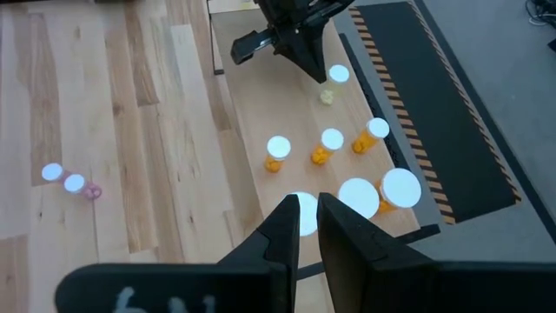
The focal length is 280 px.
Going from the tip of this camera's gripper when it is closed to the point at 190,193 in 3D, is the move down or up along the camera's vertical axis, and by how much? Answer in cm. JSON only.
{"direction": "down", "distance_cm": 4.5}

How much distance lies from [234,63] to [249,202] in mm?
236

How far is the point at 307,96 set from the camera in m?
0.42

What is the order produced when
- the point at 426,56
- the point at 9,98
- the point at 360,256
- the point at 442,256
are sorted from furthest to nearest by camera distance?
the point at 426,56 > the point at 442,256 > the point at 9,98 > the point at 360,256

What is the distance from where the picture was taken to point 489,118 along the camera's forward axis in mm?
1718

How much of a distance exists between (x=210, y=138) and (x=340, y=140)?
0.933 ft

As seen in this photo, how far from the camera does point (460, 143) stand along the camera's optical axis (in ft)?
5.29

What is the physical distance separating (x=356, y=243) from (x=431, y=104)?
187.7cm

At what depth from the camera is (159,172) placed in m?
0.49

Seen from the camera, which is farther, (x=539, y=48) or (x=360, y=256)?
(x=539, y=48)

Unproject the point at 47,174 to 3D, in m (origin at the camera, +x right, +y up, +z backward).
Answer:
(-0.341, -0.025, -0.407)

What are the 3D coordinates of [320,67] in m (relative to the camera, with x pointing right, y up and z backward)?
(0.054, 0.122, -0.386)

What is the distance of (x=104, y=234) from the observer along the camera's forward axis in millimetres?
445

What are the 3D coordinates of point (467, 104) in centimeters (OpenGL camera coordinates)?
(115.9, 32.3, -173.2)

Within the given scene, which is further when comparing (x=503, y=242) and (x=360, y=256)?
(x=503, y=242)

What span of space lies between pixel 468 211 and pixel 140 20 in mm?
1647

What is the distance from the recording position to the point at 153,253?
44.6 cm

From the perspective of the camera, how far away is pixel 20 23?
557mm

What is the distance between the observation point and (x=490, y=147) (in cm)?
163.4

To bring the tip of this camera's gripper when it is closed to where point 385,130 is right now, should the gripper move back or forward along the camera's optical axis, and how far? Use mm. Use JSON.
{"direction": "forward", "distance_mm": 234}

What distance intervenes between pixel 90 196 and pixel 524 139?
218.6cm

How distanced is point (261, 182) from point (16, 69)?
0.53 metres

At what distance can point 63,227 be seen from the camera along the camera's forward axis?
44.0 centimetres

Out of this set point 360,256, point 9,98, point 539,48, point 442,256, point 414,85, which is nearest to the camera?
point 360,256

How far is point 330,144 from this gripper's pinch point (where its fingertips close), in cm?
22.3

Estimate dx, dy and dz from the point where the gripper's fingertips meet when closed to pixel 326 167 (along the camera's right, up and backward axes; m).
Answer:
(0.050, 0.004, -0.271)

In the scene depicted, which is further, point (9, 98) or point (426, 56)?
point (426, 56)
